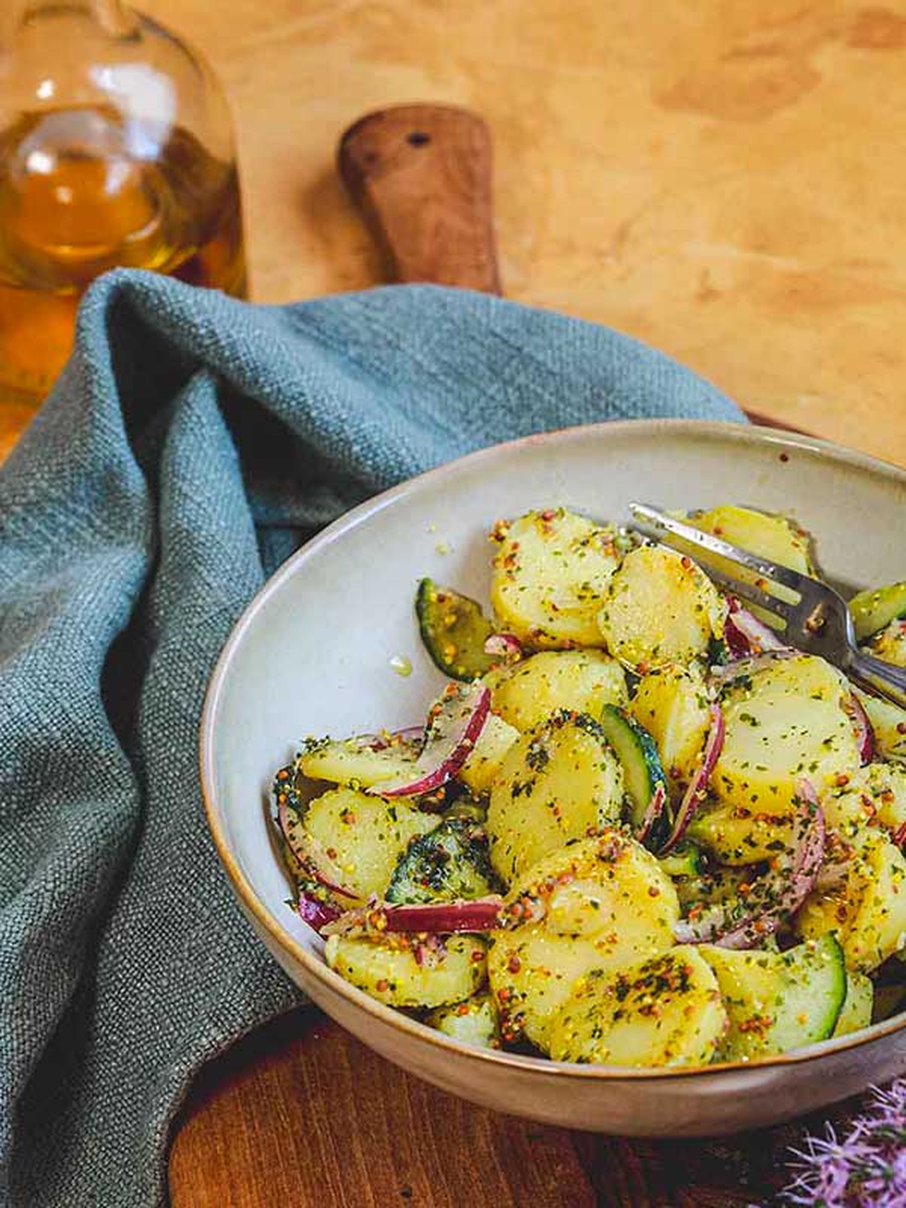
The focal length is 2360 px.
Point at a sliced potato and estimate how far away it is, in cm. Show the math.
Position in the image: (577, 927)
Edges: (499, 1009), (650, 853)
Apparent size = sqrt((650 - 499)**2 + (1009 - 853)**2) = 217 px
Real size ~ 4.8 cm
Distance = focal length * real size / apparent size = 2360 * 4.8 / 217 = 52.2 cm
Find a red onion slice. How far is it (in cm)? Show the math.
Position in the image: (423, 917)
Edges: (326, 924), (500, 911)
Apparent size = sqrt((500 - 326)**2 + (924 - 911)**2) = 174 px
Real size ~ 3.9 cm
Distance = focal length * real size / apparent size = 2360 * 3.9 / 174 = 52.9 cm
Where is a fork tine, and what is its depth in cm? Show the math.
Position in the image: (714, 547)
Edges: (630, 509), (805, 585)
Apparent size = sqrt((805 - 630)**2 + (585 - 509)**2) = 191 px
Real size ~ 5.1 cm
Distance = focal length * real size / apparent size = 2360 * 5.1 / 191 = 63.0 cm
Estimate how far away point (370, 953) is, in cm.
52.4
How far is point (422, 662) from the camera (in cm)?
64.6
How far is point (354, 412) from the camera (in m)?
0.707
